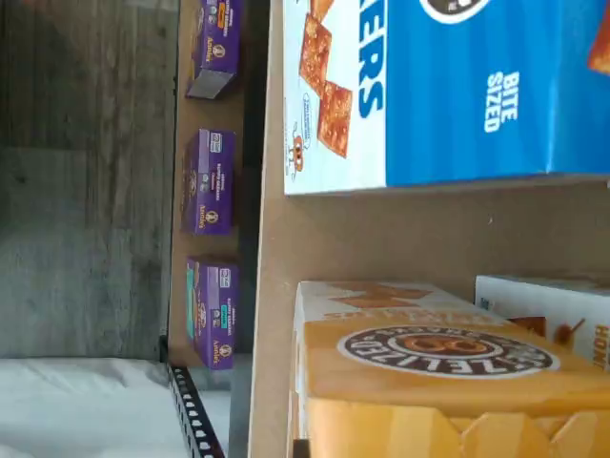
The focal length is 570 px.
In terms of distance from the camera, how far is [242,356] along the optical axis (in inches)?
14.19

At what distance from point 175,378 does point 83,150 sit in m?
0.41

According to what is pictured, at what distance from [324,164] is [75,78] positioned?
2.770 feet

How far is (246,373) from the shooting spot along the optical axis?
0.35 metres

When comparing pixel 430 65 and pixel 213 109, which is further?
pixel 213 109

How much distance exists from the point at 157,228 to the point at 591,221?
0.77 meters

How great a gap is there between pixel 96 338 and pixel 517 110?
96.6 cm

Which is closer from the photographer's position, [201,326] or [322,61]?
[322,61]

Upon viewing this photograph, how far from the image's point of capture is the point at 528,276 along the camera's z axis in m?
0.36

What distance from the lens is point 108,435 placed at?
0.93 metres

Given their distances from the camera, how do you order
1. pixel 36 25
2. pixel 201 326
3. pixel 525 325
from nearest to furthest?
1. pixel 525 325
2. pixel 201 326
3. pixel 36 25

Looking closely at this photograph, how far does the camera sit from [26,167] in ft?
3.08

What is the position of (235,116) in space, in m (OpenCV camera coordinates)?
(-0.129, -0.204, 0.961)

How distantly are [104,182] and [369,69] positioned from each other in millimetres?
860

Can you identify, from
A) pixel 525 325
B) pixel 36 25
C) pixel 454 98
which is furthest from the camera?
pixel 36 25

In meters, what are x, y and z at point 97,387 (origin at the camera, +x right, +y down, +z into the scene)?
(-0.341, 0.234, 0.914)

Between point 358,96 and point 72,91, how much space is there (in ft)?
2.87

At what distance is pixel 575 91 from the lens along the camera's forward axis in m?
0.12

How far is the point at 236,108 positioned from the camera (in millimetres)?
961

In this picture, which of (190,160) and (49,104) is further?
(49,104)

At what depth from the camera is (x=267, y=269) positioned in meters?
0.32

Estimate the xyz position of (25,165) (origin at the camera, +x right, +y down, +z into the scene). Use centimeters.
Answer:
(-46.6, -11.9, 93.8)

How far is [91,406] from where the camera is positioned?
3.013 ft
